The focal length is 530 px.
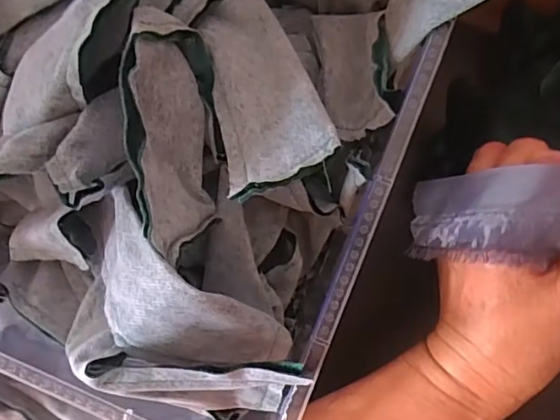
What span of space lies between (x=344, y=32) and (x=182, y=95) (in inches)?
4.04

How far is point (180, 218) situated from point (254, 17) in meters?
0.106

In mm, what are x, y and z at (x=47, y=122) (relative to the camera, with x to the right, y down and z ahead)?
(-106, -40, 246)

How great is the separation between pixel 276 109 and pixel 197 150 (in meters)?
0.044

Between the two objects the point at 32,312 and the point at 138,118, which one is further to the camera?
the point at 32,312

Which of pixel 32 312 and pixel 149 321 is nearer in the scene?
pixel 149 321

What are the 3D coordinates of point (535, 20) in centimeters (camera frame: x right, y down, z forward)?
(16.0, -11.8, 33.6)

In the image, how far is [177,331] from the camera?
238mm

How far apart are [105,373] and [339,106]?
0.172 meters

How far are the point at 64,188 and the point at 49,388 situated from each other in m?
0.096

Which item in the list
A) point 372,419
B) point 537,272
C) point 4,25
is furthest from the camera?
point 4,25

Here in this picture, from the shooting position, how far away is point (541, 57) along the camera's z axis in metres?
0.300

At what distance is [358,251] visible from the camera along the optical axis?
0.238 metres

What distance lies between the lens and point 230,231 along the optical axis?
0.273 meters

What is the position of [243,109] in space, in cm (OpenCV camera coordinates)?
(-1.7, -4.7, 25.0)

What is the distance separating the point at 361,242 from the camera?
0.239m

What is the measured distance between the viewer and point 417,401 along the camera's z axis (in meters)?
0.244

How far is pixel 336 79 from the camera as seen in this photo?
0.284m

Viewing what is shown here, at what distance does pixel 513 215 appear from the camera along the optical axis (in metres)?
0.218

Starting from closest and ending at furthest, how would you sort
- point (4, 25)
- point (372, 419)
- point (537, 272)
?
1. point (537, 272)
2. point (372, 419)
3. point (4, 25)

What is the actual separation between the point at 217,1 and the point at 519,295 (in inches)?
7.79

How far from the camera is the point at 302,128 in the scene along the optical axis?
9.46 inches

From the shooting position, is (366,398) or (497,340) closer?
(497,340)
